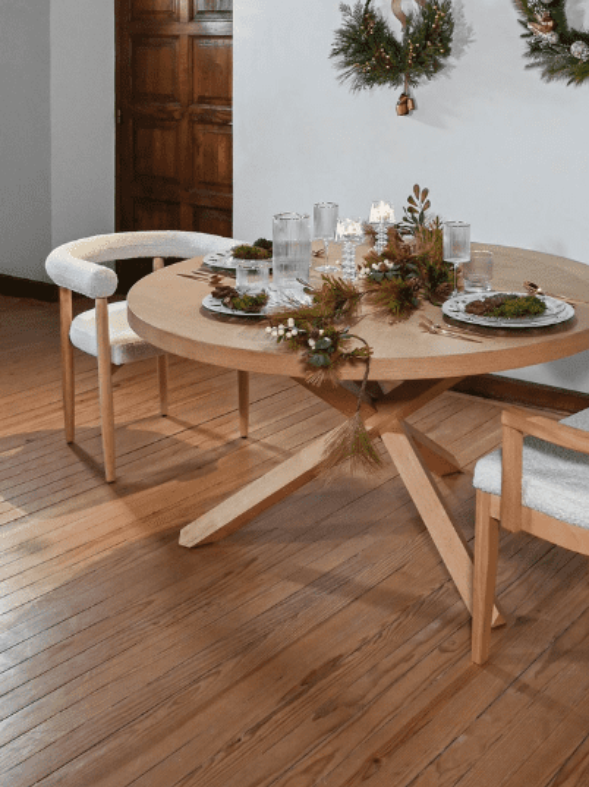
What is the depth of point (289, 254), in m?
2.508
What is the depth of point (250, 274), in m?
2.510
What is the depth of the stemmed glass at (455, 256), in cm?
260.5
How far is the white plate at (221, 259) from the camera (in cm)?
287.8
